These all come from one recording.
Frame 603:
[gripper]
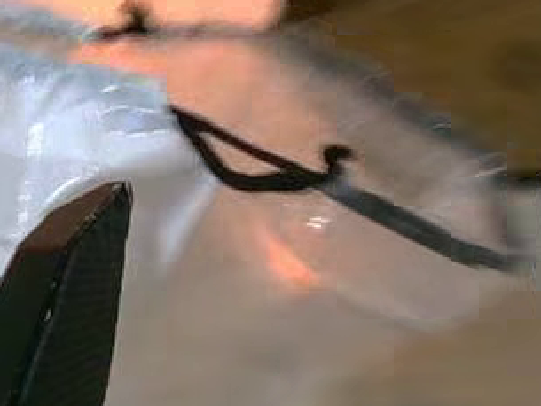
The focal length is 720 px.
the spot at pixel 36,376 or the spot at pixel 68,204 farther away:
spot at pixel 68,204
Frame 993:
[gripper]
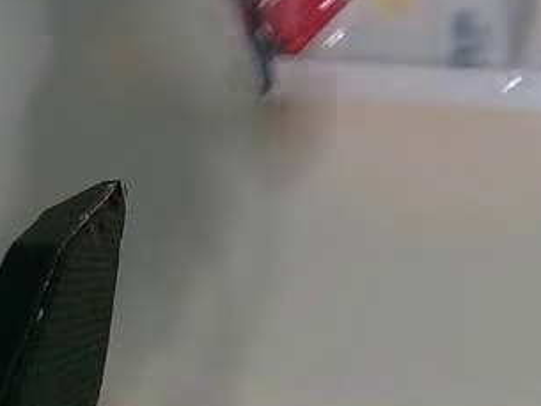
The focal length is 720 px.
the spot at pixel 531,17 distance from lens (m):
0.213
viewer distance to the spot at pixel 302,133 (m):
0.237
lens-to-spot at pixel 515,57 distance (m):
0.212
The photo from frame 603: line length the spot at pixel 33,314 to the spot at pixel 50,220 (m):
0.023
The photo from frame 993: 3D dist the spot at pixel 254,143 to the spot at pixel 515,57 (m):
0.087
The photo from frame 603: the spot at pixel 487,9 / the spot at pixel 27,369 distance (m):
0.825
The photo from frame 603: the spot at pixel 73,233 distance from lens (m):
0.092
